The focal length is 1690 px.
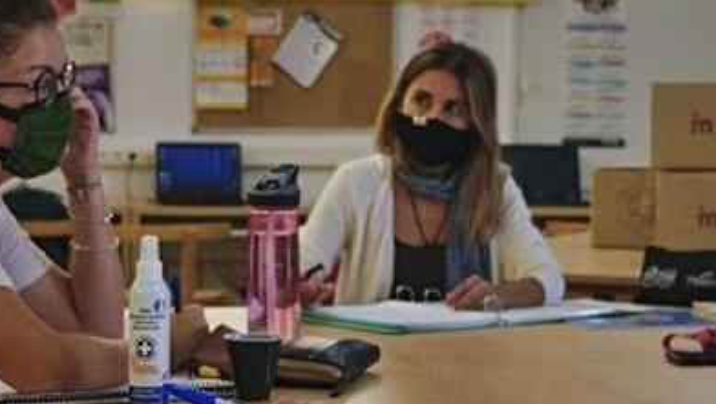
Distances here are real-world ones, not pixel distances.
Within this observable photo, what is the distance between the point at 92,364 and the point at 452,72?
176cm

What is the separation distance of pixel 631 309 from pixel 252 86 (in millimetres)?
4021

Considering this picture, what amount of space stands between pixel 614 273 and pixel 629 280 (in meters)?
0.09

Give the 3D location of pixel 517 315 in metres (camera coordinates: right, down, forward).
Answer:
(0.29, 0.20, 3.01)

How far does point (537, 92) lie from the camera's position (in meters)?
7.05

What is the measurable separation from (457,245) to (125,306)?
1193mm

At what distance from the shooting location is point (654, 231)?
4.63 m

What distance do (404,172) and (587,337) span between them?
107cm

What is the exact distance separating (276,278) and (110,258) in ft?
0.89

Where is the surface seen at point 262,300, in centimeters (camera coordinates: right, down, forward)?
(-15, 15, 258)

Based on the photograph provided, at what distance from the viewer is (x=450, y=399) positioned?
7.06 feet

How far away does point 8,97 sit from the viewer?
93.0 inches

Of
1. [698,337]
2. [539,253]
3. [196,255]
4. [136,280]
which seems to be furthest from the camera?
[196,255]

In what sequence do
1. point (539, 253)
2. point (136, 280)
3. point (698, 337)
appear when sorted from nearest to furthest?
point (136, 280) → point (698, 337) → point (539, 253)

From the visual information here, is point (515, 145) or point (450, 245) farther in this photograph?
point (515, 145)

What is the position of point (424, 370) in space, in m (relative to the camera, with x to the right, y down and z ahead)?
(0.10, 0.24, 2.41)

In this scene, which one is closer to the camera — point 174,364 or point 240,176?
point 174,364

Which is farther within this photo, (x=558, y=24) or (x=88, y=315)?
(x=558, y=24)

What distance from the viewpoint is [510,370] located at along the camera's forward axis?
95.0 inches

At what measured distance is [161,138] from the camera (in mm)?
6916

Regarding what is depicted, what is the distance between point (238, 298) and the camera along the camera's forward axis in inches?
209

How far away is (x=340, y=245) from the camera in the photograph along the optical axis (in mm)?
3735

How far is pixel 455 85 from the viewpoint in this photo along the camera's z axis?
3711mm
